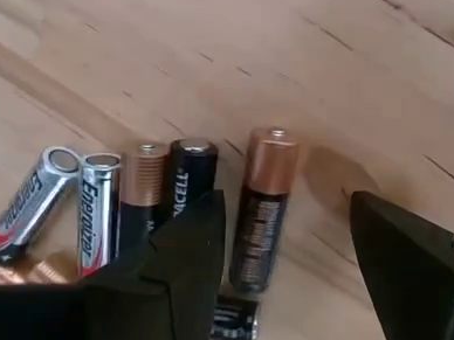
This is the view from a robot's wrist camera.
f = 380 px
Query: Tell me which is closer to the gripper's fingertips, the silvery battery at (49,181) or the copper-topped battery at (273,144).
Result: the copper-topped battery
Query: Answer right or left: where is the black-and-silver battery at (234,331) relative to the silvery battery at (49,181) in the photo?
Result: right
